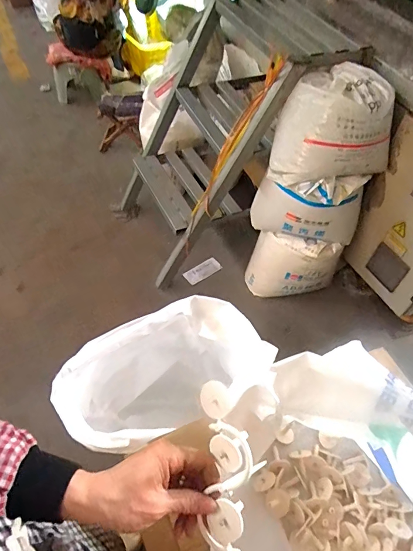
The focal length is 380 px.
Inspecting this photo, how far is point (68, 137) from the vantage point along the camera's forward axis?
1.847 metres

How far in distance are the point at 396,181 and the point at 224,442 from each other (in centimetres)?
105.8

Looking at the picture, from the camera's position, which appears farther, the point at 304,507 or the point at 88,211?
the point at 88,211

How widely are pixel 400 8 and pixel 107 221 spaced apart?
1.405 metres

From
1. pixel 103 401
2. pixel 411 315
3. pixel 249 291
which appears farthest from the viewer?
pixel 249 291

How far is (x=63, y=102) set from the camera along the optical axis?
174.1 centimetres

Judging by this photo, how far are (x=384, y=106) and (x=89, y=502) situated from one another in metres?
0.984

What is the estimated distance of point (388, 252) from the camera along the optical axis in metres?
1.349

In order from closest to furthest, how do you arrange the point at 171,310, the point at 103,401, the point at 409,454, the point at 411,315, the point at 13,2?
1. the point at 409,454
2. the point at 171,310
3. the point at 103,401
4. the point at 13,2
5. the point at 411,315

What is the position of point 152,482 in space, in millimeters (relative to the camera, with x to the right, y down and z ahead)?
(-48, 183, 334)

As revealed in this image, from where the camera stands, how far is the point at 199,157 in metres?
1.642

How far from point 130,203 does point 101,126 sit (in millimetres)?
374

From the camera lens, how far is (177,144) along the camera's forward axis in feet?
5.147

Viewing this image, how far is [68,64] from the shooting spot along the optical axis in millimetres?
1569

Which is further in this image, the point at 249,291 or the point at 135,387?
the point at 249,291

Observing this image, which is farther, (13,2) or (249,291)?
(249,291)

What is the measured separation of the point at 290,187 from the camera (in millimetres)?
1179

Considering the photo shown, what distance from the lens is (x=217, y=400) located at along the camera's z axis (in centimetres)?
36.6

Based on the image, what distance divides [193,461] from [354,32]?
46.72 inches

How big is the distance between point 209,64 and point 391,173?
73.9cm

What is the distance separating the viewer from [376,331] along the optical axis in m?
1.645

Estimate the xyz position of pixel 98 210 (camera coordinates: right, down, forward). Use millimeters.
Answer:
(-534, -322, 1891)

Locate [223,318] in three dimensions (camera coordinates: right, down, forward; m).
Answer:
(0.040, 0.103, 0.894)
